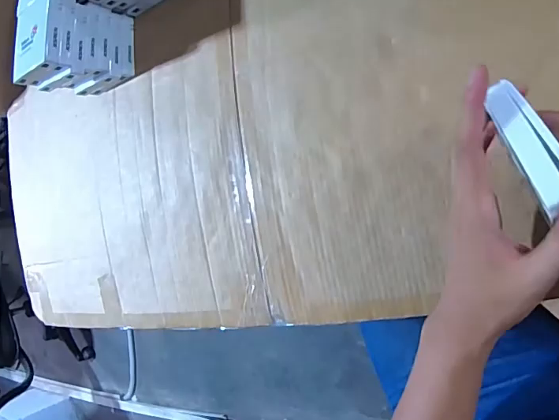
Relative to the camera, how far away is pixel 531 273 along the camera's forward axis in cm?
26.4

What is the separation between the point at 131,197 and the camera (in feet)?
2.046

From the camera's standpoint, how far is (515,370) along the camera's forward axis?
0.405 metres

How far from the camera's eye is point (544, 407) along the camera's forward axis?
36.4 cm

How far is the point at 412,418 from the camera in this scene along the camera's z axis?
1.129 ft

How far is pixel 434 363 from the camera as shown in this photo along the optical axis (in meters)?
0.328

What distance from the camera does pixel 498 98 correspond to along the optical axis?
26.8cm

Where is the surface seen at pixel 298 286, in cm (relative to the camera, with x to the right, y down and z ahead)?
(1.8, 7.7, 49.5)

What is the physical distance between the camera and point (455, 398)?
326mm

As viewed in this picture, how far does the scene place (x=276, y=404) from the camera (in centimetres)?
146.3
